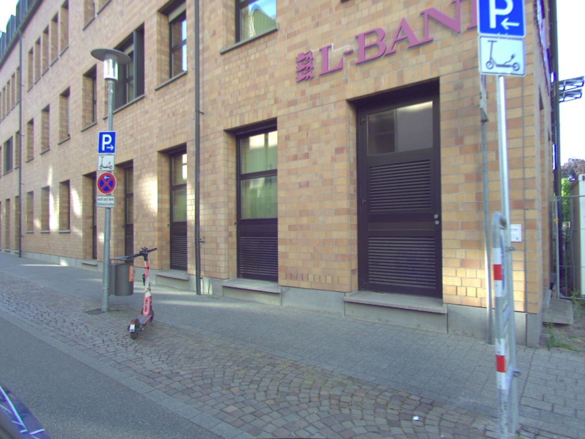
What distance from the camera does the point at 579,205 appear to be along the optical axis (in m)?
6.97

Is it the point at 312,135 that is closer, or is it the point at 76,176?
the point at 312,135

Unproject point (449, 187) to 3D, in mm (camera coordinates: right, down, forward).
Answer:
(2166, -430, 5009)

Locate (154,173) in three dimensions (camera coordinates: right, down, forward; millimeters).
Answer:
(-3725, -1219, 9920)

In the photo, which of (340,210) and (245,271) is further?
(245,271)

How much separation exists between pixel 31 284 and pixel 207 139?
25.1 feet

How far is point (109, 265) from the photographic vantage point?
474 inches

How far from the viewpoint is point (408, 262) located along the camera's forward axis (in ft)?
18.9

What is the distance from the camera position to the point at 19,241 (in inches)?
879

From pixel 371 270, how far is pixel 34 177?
19860 mm

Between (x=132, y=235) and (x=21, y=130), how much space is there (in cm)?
1429

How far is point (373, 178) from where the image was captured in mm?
6085

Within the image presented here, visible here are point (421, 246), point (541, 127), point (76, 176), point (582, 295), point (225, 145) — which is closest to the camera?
point (541, 127)

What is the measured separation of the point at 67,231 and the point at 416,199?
1592 centimetres

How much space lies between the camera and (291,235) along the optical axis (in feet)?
22.0

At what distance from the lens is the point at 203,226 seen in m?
8.28

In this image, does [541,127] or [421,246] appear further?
[421,246]

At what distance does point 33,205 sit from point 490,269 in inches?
845

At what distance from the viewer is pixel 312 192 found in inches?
252

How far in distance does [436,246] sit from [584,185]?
3438 millimetres

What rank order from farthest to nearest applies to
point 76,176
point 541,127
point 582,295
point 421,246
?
1. point 76,176
2. point 582,295
3. point 421,246
4. point 541,127

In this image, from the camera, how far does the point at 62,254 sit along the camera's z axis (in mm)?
15515

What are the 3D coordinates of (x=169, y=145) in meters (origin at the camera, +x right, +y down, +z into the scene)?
(-3.17, -1.87, 9.44)
